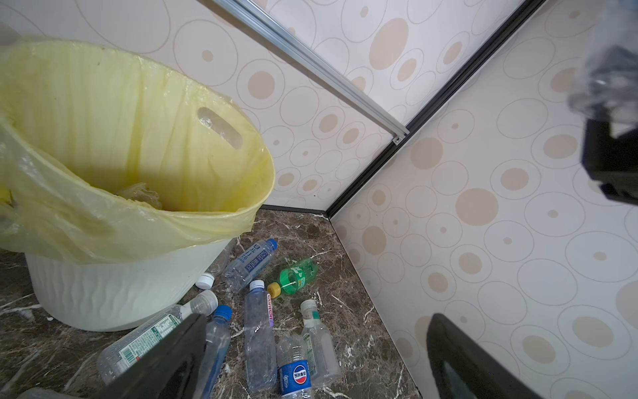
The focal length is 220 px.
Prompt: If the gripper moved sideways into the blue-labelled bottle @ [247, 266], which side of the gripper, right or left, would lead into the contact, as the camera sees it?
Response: left

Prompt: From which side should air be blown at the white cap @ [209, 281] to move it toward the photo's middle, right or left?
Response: left

